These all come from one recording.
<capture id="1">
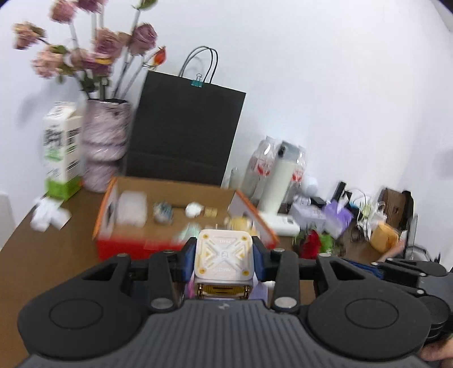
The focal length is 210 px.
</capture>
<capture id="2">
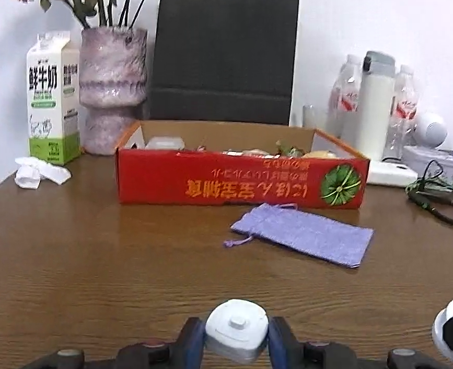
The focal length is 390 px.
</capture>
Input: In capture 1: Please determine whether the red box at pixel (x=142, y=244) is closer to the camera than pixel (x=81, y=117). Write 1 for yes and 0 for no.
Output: 1
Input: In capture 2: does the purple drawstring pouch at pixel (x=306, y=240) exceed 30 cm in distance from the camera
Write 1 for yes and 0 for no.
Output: 1
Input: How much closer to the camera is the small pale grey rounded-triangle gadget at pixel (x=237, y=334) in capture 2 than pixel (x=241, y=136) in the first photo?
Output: 51 cm
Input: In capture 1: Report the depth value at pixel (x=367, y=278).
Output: ~6 cm
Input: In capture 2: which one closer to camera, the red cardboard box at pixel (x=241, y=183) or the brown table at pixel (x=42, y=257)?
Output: The brown table
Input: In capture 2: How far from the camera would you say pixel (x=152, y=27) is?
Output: ~74 cm
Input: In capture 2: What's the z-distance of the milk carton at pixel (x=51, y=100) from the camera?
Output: ~60 cm
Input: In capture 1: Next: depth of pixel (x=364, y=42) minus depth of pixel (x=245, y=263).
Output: ~44 cm
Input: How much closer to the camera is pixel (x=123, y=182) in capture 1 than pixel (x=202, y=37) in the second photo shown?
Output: 19 cm
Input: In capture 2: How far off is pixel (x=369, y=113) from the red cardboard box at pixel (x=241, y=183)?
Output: ~34 cm
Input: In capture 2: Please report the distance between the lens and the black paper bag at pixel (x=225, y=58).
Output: ~67 cm
